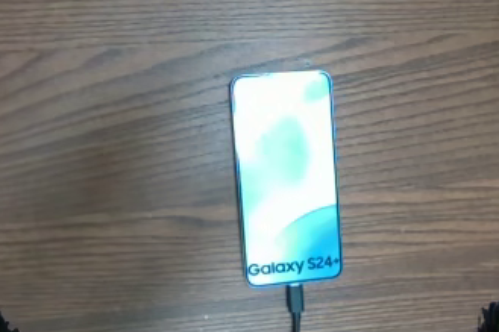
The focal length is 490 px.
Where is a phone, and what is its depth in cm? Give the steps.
Pixel: (284, 132)
Edge pixels: (280, 74), (294, 282)
Size in pixels = √((294 − 280)² + (282 − 74)²) = 208 px
Real size ≈ 15.7 cm
Depth = focal length × real size ÷ size in pixels = 490 × 15.7 ÷ 208 = 37.0 cm
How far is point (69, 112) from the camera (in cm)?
35.3
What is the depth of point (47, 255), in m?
0.355
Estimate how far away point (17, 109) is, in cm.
34.8
